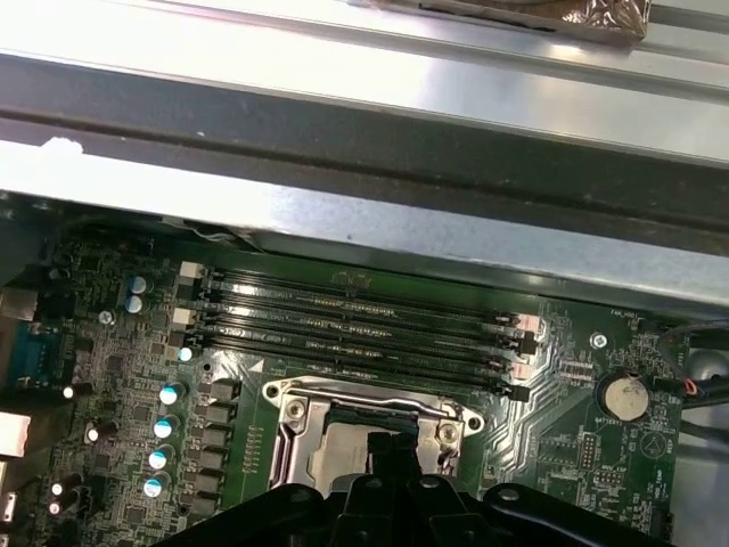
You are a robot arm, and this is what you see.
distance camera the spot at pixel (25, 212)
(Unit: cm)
15.5cm.

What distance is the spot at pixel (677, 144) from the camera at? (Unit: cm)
23.3cm.

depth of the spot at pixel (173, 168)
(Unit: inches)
2.5in.

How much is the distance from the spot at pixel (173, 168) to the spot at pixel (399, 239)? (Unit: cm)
3.3cm.

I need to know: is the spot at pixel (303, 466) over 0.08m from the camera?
Yes.

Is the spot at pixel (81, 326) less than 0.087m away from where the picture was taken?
No.

